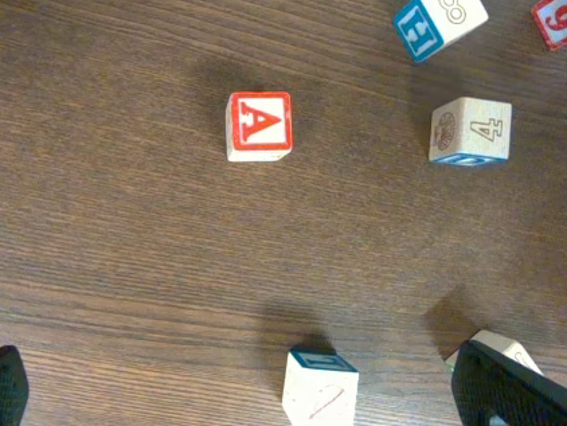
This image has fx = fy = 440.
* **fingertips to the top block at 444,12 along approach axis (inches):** 7.2
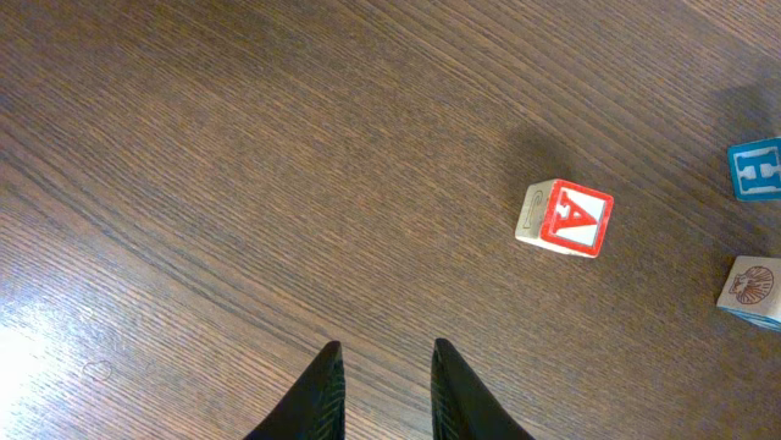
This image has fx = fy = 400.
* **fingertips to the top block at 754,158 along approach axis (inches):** 5.0
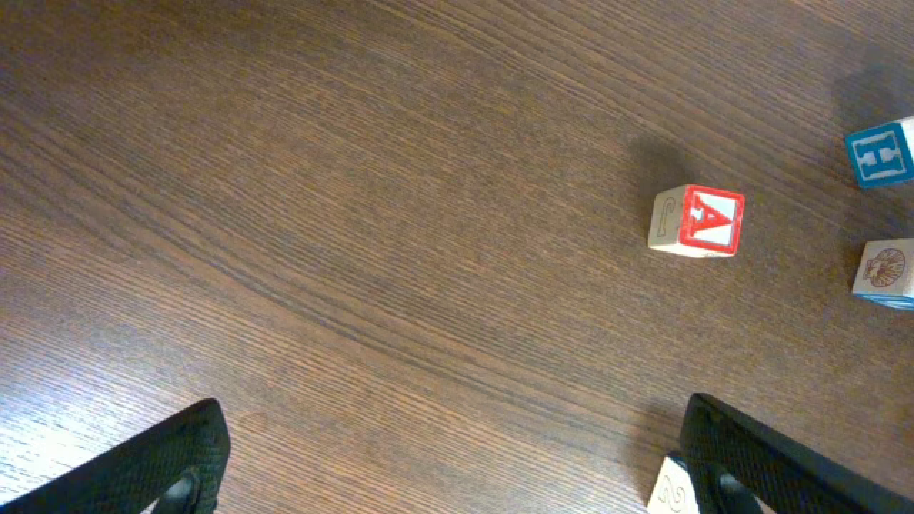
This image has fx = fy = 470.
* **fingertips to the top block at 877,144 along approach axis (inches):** 6.8
